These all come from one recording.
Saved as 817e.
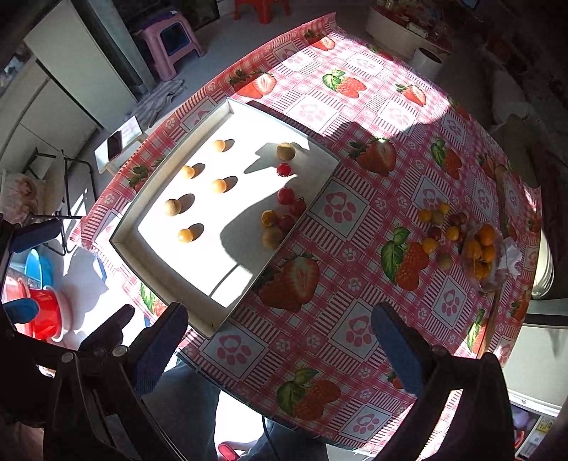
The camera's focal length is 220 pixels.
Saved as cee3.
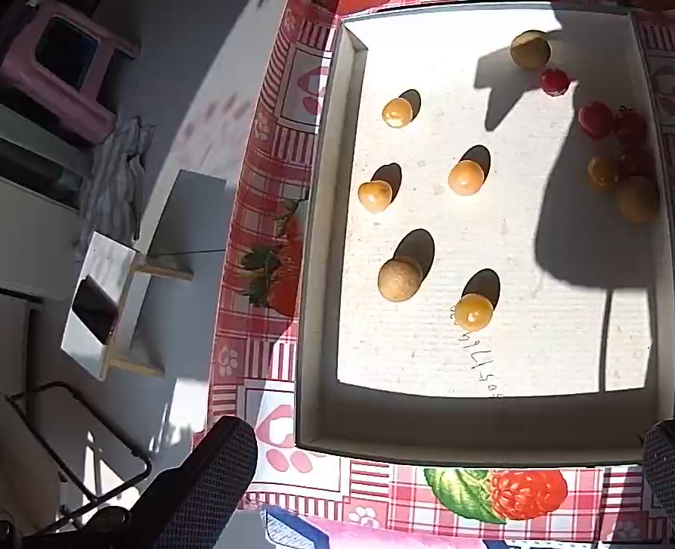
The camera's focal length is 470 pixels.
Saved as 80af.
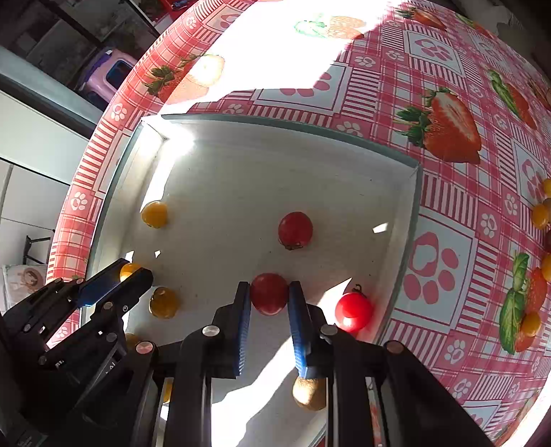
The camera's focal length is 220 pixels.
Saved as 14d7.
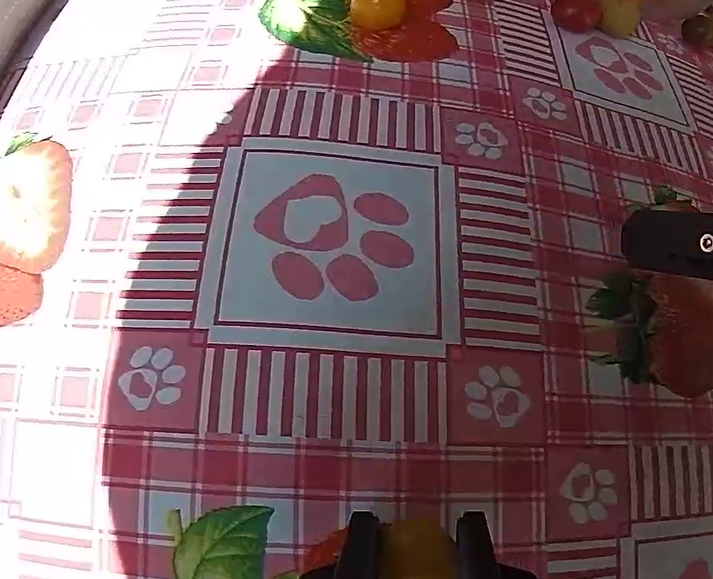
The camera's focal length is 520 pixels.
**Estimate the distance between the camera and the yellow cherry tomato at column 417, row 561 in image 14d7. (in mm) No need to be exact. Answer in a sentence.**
The picture puts the yellow cherry tomato at column 417, row 561 in image 14d7 at a depth of 102 millimetres.

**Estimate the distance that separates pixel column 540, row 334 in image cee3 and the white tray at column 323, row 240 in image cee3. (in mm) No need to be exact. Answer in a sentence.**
Between pixel column 540, row 334 in image cee3 and the white tray at column 323, row 240 in image cee3, the distance is 144 millimetres.

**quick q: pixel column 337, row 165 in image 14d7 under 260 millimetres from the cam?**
Yes.

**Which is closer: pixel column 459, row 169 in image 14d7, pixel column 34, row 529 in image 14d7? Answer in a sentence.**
In the comparison between pixel column 459, row 169 in image 14d7 and pixel column 34, row 529 in image 14d7, the closer to the camera is pixel column 34, row 529 in image 14d7.

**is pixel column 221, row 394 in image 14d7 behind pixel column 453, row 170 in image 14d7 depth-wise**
No.

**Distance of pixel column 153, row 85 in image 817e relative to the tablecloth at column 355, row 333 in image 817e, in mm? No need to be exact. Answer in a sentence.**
The direct distance between the tablecloth at column 355, row 333 in image 817e and pixel column 153, row 85 in image 817e works out to 1637 millimetres.

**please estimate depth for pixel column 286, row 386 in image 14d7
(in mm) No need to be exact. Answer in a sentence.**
The picture puts pixel column 286, row 386 in image 14d7 at a depth of 136 millimetres.

